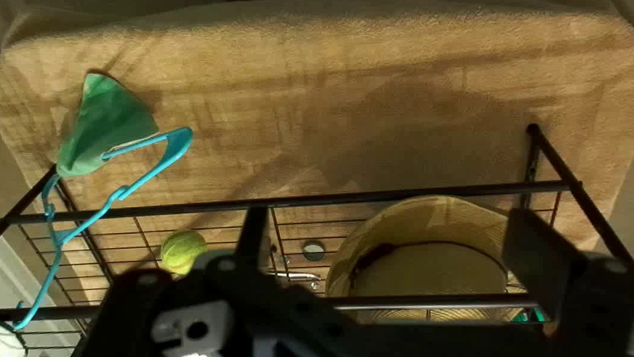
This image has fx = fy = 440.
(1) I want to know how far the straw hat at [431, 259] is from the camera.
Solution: About 58.3 centimeters.
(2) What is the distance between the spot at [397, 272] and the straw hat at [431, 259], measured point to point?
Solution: About 4.8 centimeters.
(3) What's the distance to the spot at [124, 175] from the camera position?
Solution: About 75.8 centimeters.
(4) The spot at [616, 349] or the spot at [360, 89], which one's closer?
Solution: The spot at [616, 349].
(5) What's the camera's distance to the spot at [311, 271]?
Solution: About 87.3 centimeters.
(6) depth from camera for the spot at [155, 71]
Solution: About 63.9 centimeters.
